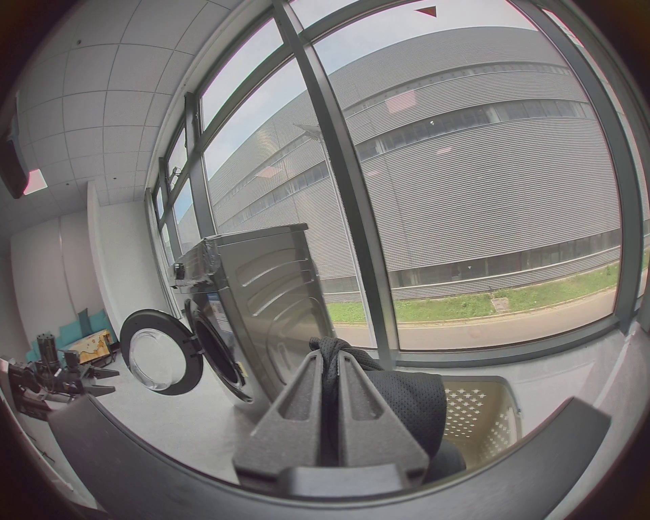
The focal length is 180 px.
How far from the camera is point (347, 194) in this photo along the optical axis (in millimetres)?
685

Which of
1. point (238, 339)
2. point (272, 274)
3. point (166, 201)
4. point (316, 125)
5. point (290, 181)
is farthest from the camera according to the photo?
point (166, 201)

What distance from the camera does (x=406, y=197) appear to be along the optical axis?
2.201 ft

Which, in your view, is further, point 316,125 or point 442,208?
point 316,125

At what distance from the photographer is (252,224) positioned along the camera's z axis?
1244 mm

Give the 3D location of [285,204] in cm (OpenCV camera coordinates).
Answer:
(-24.5, -34.0, 103.0)

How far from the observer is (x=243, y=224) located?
1.297 meters

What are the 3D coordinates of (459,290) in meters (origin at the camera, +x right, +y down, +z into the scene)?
(0.591, 0.135, 0.659)

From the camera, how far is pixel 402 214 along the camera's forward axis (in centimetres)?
70.1

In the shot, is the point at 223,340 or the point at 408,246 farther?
the point at 408,246

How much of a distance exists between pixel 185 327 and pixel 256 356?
51.7 cm

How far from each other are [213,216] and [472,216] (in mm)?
1990

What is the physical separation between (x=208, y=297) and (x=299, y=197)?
74.3 centimetres

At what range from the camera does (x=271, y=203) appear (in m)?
1.093

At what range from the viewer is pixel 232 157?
1229 millimetres

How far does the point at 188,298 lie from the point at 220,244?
326mm

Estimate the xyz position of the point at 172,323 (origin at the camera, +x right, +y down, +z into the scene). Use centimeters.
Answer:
(-67.5, 28.0, 60.1)

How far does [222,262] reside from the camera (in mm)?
382

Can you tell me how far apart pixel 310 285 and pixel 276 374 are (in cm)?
32.4

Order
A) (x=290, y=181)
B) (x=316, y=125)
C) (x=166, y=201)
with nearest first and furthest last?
(x=316, y=125)
(x=290, y=181)
(x=166, y=201)

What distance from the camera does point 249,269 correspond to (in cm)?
44.3

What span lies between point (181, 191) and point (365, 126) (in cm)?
261.0

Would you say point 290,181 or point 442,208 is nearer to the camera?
point 442,208
